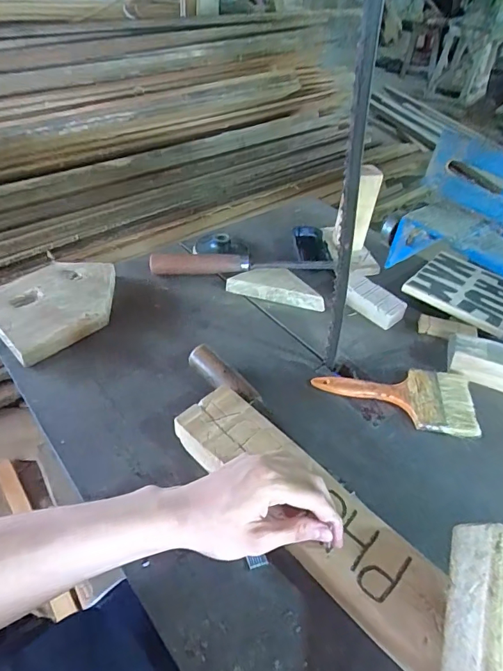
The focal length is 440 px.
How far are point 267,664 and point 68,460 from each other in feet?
0.860

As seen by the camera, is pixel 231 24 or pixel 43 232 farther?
pixel 231 24

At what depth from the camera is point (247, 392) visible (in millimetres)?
493

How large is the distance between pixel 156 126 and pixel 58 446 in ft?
4.344

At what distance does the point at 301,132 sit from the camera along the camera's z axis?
1.768m

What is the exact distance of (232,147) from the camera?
1.631 meters

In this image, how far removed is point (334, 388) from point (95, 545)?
0.310m

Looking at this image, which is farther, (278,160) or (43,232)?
(278,160)

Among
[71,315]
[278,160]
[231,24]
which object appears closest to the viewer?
[71,315]

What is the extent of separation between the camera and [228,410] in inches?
18.38

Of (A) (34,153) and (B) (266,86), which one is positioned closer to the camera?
(A) (34,153)

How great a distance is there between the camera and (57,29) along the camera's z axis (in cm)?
138.0

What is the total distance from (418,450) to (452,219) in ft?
0.831

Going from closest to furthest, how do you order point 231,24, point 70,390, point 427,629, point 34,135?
point 427,629
point 70,390
point 34,135
point 231,24

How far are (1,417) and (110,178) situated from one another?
32.55 inches

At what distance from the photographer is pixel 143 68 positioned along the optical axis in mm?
1446

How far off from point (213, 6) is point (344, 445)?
2240mm

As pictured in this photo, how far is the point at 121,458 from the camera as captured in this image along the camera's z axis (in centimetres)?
46.0

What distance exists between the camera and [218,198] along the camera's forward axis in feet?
5.465

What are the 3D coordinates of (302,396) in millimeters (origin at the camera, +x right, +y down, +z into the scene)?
(62, 73, 536)

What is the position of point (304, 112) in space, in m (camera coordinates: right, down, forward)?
(0.206, -0.869, 1.725)

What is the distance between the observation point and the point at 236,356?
0.575 meters

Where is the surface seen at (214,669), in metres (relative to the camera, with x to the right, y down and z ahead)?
(-0.028, 0.255, 0.338)
